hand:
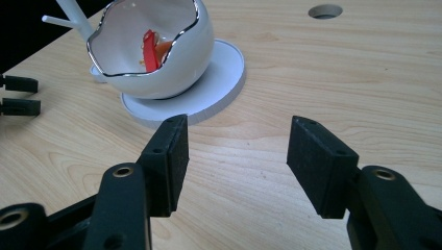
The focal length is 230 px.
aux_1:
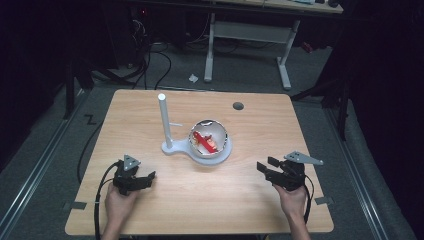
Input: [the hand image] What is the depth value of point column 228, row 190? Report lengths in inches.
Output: Close to 7.7 inches.
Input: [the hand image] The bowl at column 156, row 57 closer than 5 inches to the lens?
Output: No.
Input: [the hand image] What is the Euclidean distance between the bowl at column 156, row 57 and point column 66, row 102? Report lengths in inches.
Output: It's about 7.0 inches.
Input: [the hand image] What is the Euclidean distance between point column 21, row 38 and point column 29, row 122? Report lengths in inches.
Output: They're about 14.9 inches apart.
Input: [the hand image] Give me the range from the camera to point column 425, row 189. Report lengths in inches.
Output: Depth: 6.5 inches.
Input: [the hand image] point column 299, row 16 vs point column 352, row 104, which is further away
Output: That would be point column 299, row 16.
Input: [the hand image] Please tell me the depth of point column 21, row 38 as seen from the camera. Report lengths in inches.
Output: It's about 21.9 inches away.
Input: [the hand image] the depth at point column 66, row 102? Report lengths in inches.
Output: 13.4 inches or so.
